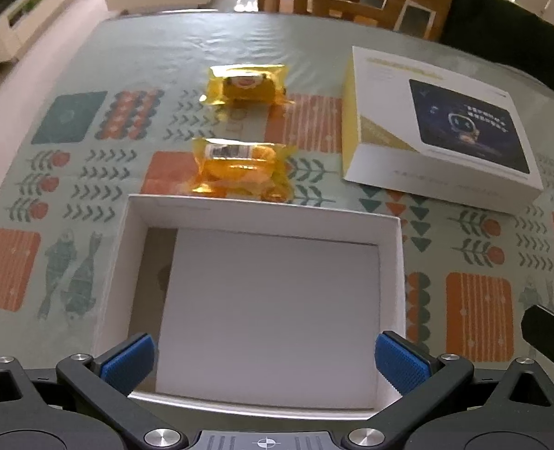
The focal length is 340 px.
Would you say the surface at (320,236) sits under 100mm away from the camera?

no

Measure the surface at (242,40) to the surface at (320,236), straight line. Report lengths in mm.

367mm

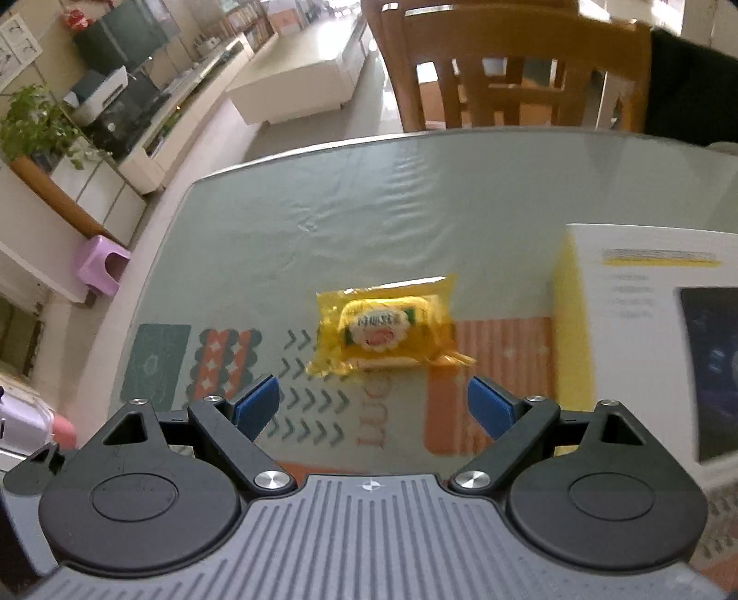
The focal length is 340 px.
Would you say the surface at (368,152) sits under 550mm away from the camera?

yes

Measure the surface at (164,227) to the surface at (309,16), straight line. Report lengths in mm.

1778mm

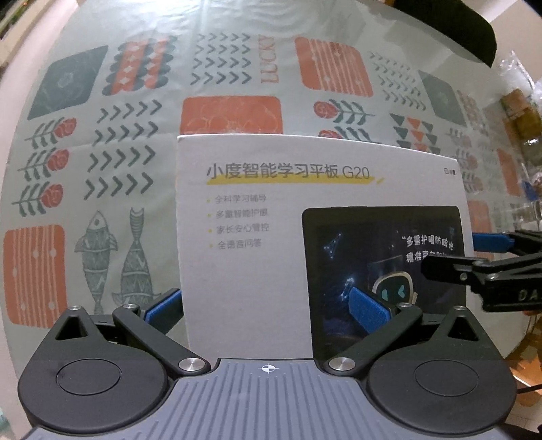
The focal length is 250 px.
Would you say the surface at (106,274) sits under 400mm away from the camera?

yes

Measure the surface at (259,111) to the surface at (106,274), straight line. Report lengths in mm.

210mm

